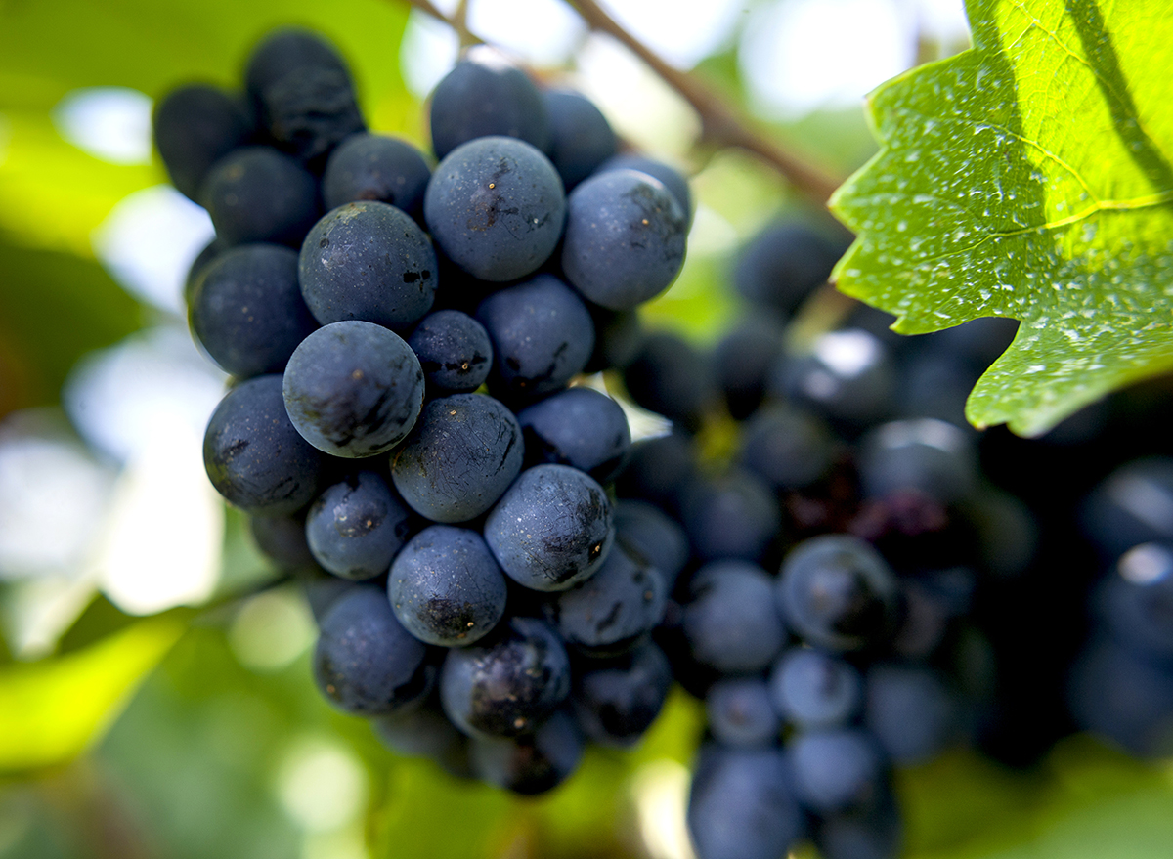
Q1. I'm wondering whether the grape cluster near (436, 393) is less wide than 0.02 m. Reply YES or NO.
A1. NO

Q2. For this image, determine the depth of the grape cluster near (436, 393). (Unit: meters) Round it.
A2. Approximately 0.10 m

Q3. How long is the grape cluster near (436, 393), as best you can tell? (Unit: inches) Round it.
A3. Approximately 3 in

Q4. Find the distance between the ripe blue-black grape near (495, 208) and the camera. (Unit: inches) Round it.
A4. Approximately 4 in

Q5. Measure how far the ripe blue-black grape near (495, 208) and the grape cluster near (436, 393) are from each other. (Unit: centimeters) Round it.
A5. Approximately 2 cm

